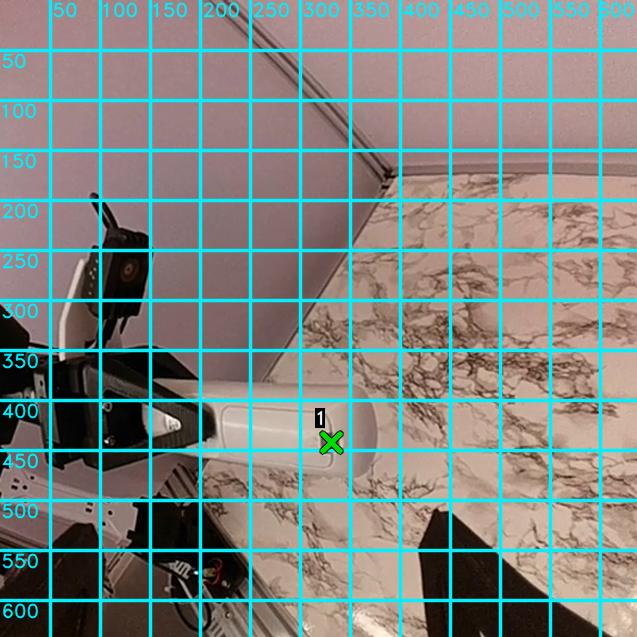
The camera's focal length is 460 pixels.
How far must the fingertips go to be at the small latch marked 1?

11.1 cm

